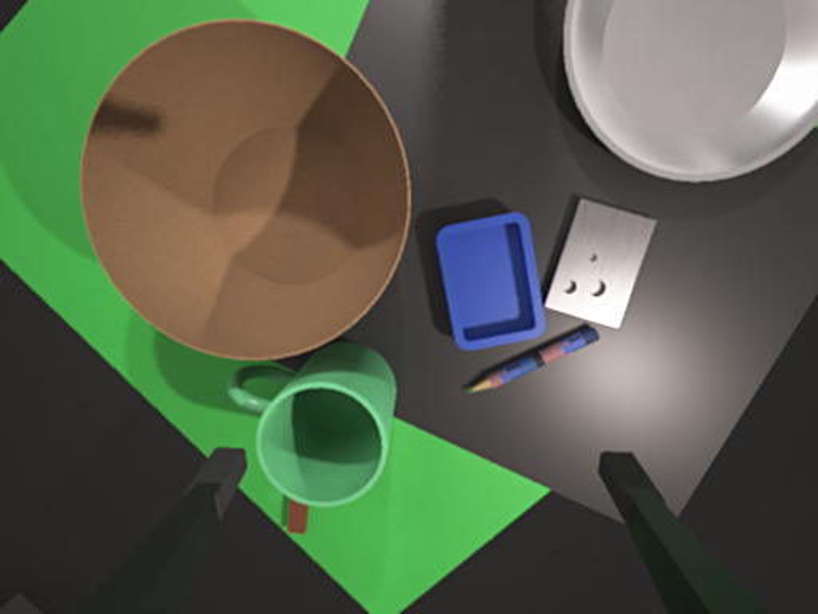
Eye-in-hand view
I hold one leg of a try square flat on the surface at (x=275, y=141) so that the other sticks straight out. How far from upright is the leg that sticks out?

0 deg.

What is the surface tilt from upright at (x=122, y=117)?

7 deg.

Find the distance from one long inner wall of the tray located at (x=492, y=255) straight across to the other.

5 cm.

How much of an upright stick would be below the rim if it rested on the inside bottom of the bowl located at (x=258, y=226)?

9 cm.

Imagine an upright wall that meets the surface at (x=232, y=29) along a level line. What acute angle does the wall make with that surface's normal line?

86 deg.

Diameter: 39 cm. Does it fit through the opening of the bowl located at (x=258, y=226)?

No.

